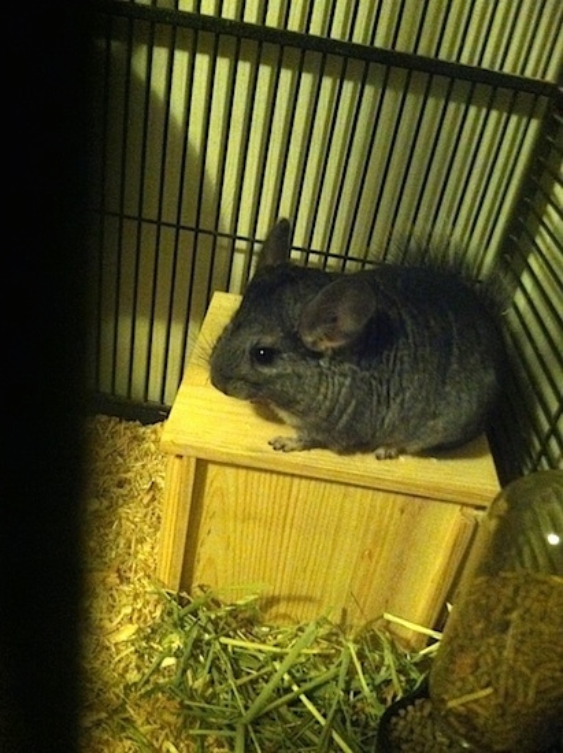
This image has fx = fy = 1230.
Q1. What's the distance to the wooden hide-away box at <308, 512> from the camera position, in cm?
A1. 87.6 centimetres

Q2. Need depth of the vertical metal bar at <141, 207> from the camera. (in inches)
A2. 41.3 inches

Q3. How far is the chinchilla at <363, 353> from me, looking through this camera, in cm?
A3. 86.9 centimetres

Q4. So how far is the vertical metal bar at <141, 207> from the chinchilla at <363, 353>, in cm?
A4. 28.2 centimetres

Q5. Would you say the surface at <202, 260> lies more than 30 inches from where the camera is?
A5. yes

